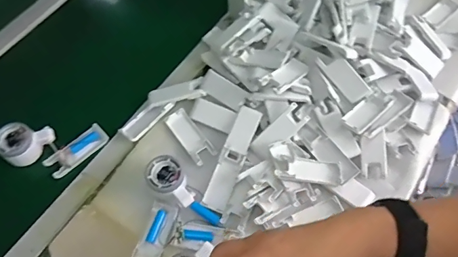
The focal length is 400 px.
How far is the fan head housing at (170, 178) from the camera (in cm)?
62.8
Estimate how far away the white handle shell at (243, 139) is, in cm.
67.4
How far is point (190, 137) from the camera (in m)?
0.683
